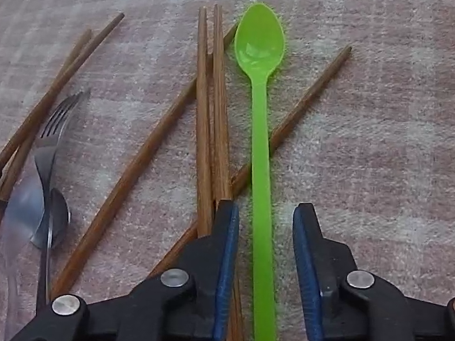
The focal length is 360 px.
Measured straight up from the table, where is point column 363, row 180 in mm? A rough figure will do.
Its height is 0 mm.
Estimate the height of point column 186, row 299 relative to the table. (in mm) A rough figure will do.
It's 60 mm up.
